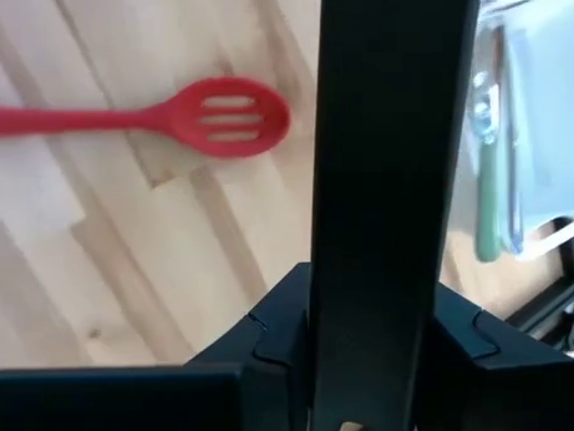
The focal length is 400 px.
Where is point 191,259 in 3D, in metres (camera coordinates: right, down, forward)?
(-0.069, 0.032, 0.304)

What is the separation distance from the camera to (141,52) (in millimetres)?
275

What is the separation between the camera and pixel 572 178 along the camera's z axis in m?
0.367

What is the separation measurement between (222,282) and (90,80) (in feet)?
0.536

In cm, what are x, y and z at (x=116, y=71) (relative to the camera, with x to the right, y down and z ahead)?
(-11.0, -9.4, 27.2)

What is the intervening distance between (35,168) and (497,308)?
1.411ft

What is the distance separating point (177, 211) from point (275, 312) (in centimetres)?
23.4

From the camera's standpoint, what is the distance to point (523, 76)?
0.374 metres

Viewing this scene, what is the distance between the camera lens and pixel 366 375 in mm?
73

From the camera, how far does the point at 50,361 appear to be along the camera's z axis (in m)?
0.282

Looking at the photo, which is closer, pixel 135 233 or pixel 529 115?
pixel 135 233

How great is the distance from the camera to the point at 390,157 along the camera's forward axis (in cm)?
6.0

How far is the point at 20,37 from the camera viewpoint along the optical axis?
253 mm

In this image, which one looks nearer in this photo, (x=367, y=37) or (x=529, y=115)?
(x=367, y=37)

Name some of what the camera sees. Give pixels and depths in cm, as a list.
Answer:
- red slotted spatula (217, 117): 28.7 cm
- white tub (553, 130): 36.8 cm

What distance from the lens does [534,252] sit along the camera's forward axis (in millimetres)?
314

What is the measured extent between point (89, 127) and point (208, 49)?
0.315 ft

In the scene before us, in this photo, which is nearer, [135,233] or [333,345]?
[333,345]
